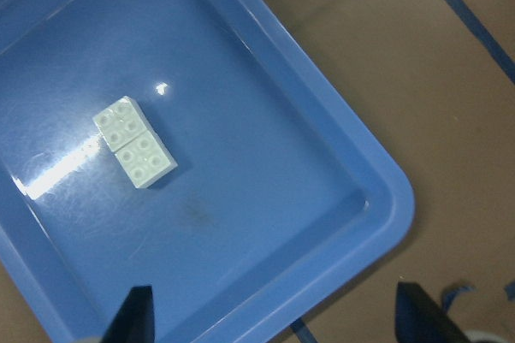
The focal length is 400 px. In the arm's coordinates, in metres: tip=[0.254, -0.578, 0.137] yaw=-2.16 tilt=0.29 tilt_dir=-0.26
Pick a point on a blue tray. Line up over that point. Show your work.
Blue tray: pixel (284, 198)
Going straight down, the gripper lands at: (278, 256)
Offset right in the picture ≈ 0.005 m
Offset up in the picture ≈ 0.042 m
Picture right, in the arm's axes = (cos(yaw), sin(yaw)) = (cos(-2.16), sin(-2.16)) = (-0.556, -0.831)
Picture up, in the arm's axes = (-sin(yaw), cos(yaw)) = (0.831, -0.556)
Move = offset right * picture right + offset up * picture up = 0.005 * (-0.556, -0.831) + 0.042 * (0.831, -0.556) = (0.032, -0.028) m
Target = tip + move = (0.254, -0.578) + (0.032, -0.028) = (0.286, -0.606) m
Length of the move = sqrt(0.032^2 + (-0.028)^2) = 0.043 m
Lined up before moving (within 0.02 m)? 0.043 >= 0.02, so no
